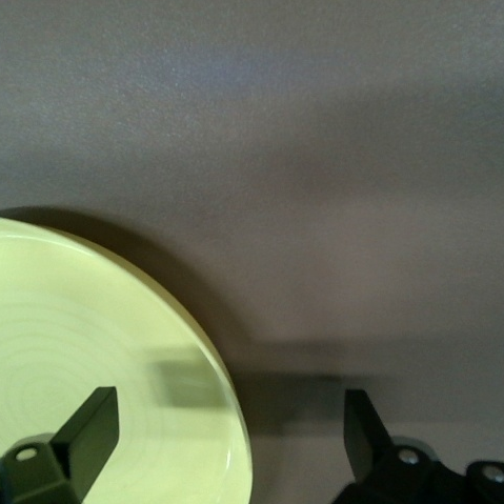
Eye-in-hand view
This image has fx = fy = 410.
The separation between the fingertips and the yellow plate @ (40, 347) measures 8.3 cm.
